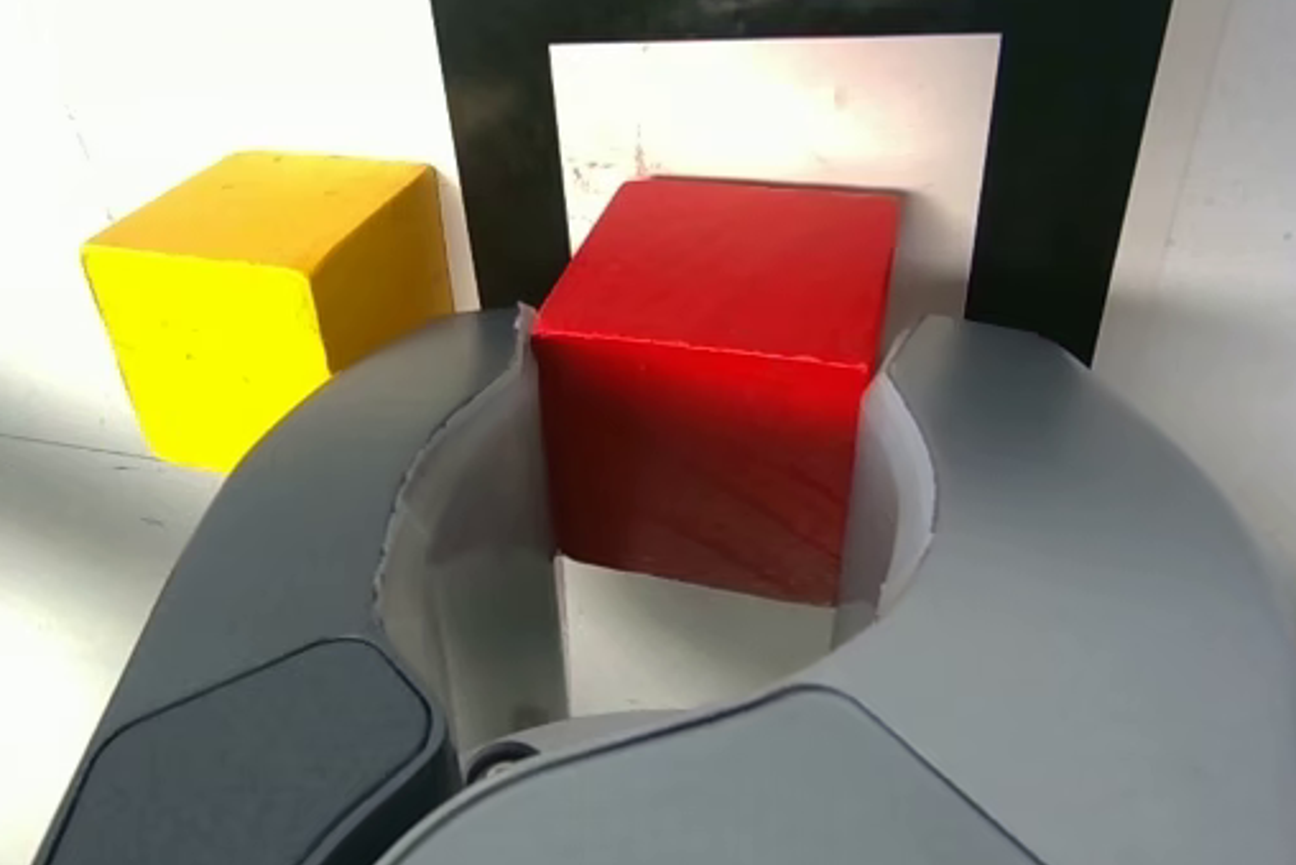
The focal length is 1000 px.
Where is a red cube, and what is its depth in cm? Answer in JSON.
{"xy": [705, 340], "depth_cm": 10.8}
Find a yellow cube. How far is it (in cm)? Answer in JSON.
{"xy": [274, 269], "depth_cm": 13.6}
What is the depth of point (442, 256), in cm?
17.3
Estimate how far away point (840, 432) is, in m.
0.11
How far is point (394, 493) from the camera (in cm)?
8.8
